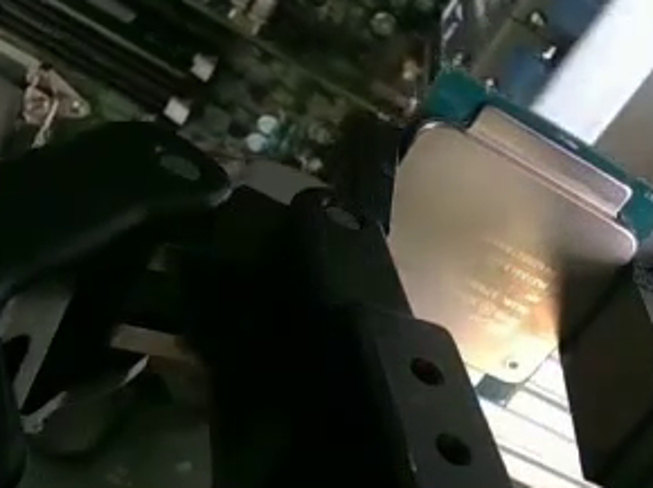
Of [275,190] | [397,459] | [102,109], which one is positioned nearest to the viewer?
[397,459]

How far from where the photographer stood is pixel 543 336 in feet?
0.496

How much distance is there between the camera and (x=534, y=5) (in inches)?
8.43

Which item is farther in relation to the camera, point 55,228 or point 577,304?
point 577,304

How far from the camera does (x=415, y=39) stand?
1.087 feet

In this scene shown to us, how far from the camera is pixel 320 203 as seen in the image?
114 millimetres

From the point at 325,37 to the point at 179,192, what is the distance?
0.245m

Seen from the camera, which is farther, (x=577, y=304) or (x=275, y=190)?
(x=577, y=304)

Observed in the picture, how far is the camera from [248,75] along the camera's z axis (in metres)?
0.350

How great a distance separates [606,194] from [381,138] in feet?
0.120

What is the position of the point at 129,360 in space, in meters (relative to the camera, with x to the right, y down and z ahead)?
(-0.022, 0.013, 0.104)

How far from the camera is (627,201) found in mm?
137

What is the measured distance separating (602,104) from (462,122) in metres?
0.061

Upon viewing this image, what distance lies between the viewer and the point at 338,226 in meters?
0.110

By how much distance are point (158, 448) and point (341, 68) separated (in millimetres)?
176

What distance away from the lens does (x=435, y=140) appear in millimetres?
134

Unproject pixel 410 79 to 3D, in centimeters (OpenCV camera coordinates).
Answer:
(2.8, -5.3, 28.9)

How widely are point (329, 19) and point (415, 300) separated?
0.679 feet

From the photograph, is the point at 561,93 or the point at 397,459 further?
the point at 561,93

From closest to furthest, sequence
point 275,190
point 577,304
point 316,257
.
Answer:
point 316,257
point 275,190
point 577,304

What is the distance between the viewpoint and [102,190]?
0.100 m

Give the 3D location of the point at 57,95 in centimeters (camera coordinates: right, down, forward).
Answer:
(-10.1, -5.7, 36.3)

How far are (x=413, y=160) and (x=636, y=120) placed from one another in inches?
9.85
